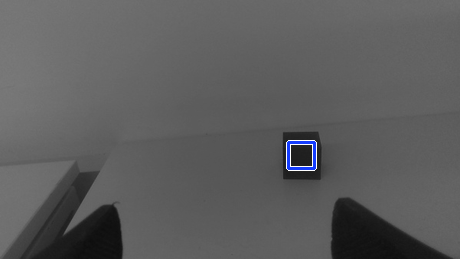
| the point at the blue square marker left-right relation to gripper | Right. |
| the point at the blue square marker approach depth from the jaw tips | 13 inches. |
